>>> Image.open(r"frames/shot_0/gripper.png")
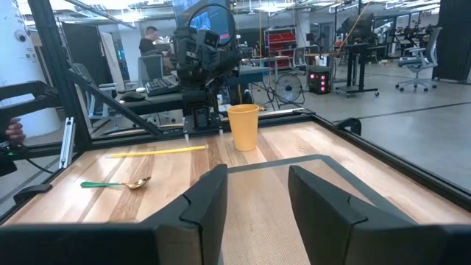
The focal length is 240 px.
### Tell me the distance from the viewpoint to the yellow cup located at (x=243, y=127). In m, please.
0.58m

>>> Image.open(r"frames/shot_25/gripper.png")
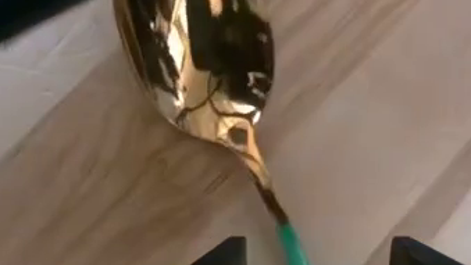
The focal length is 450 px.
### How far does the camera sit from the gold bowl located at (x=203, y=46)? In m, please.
0.11m

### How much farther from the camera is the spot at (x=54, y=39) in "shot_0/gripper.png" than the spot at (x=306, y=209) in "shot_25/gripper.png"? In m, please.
0.46m

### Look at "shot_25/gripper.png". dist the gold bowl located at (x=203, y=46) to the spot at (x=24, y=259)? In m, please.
0.07m

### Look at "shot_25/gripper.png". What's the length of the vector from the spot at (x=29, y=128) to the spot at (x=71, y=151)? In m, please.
0.01m

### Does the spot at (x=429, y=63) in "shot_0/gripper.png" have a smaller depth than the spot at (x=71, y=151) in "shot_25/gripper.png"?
No

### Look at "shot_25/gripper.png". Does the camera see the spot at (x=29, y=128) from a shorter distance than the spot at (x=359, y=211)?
Yes

